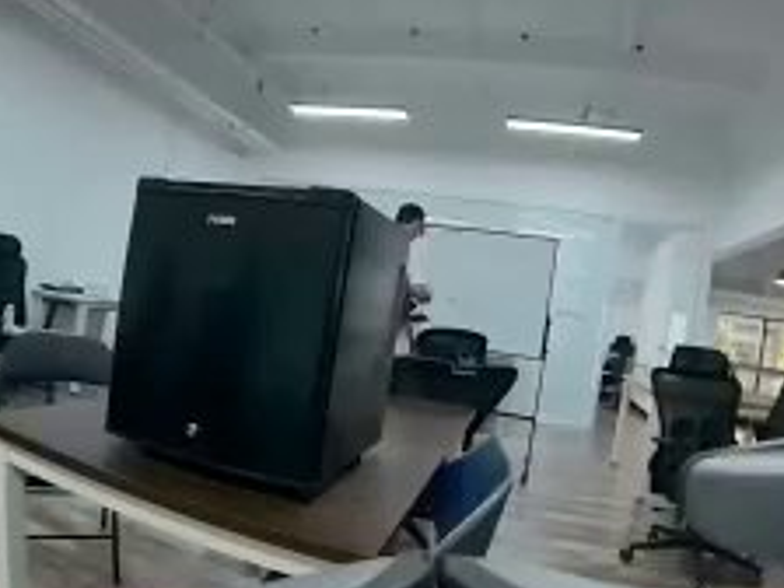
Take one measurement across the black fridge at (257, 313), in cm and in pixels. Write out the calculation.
Real size ≈ 47.3 cm
Endpoints: (237, 476), (273, 187)
Apparent size = √((273 − 237)² + (476 − 187)²) = 291 px
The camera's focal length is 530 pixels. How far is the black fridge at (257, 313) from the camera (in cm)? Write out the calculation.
Distance from the camera = focal length × real size ÷ apparent size = 530 × 47.3 ÷ 291 = 86.1 cm
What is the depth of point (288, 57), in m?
5.627
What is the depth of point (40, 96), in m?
3.476
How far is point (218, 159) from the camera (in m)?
6.075
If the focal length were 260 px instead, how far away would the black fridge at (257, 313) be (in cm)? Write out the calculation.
Distance from the camera = focal length × real size ÷ apparent size = 260 × 47.3 ÷ 291 = 42.3 cm
